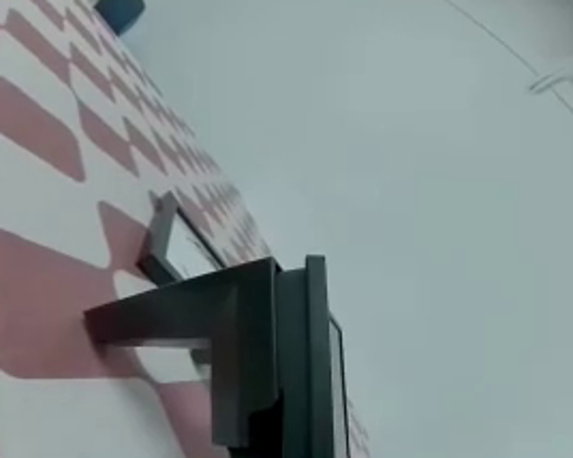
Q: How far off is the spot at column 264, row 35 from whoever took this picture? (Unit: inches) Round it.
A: 63
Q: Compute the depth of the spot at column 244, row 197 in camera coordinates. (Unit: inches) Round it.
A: 49
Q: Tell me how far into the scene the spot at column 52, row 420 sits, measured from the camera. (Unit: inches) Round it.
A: 3
